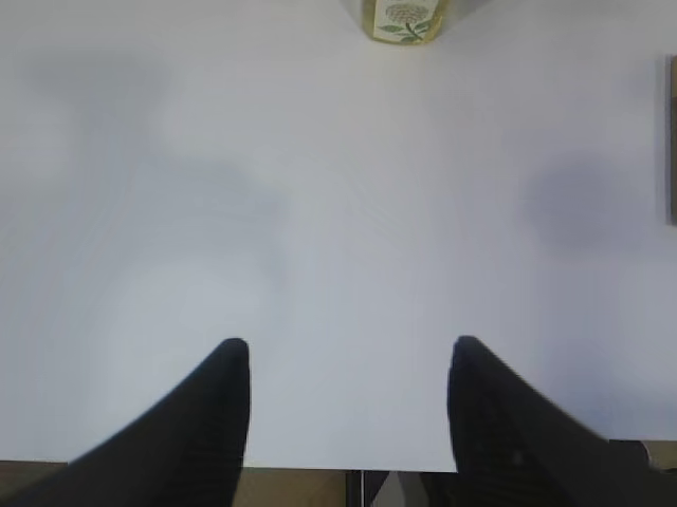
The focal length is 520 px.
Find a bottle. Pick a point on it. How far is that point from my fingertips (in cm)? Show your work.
Where the fingertips would meet: pixel (348, 374), depth ≈ 12.0 cm
Bottle: pixel (396, 21), depth ≈ 36.5 cm
Ahead = object depth - fingertip depth = 36.5 - 12.0 = 24.5 cm
Right of the fingertips ≈ 3.8 cm
Down from the fingertips ≈ -18.2 cm
Straight-line distance = √(ahead² + right² + down²) = √(24.5² + 3.8² + (-18.2)²) = 30.8 cm
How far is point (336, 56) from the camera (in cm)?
39.8
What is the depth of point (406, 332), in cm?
37.5
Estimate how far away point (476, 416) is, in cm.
9.9
